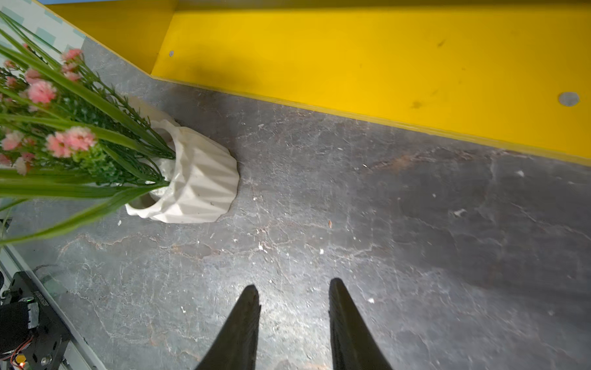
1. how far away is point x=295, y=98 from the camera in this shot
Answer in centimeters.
23.2 cm
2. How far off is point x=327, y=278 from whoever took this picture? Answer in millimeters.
201 mm
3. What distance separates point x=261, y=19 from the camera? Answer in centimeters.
26.4 cm
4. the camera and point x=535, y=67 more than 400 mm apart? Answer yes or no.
No
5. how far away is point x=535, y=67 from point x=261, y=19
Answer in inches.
10.4 in
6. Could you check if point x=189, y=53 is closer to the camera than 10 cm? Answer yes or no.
No
